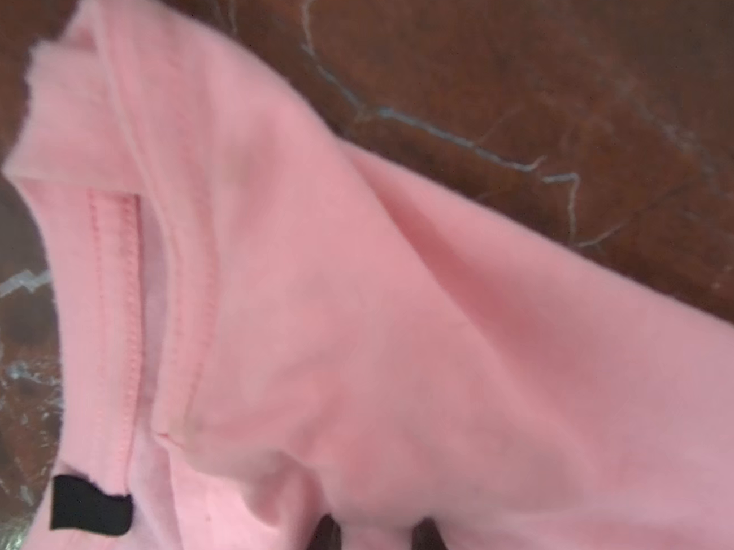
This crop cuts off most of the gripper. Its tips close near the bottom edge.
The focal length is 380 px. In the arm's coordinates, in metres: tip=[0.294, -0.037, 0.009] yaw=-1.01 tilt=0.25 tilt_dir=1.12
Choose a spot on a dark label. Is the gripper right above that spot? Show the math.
Dark label: pixel (91, 514)
Going straight down, the gripper lands at: (371, 537)
Gap right in the image ≈ -0.080 m
Gap up in the image ≈ -0.004 m
Image right, in the arm's axes = (cos(yaw), sin(yaw)) = (cos(-1.01), sin(-1.01)) = (0.532, -0.847)
Image up, in the arm's axes = (-sin(yaw), cos(yaw)) = (0.847, 0.532)
Move = gap right * image right + gap up * image up = -0.080 * (0.532, -0.847) + (-0.004) * (0.847, 0.532) = (-0.046, 0.066) m
New position = tip + move = (0.294, -0.037) + (-0.046, 0.066) = (0.248, 0.029) m
Distance to move = sqrt((-0.046)^2 + 0.066^2) = 0.080 m
Lined up (within 0.02 m)? 0.080 >= 0.02, so no
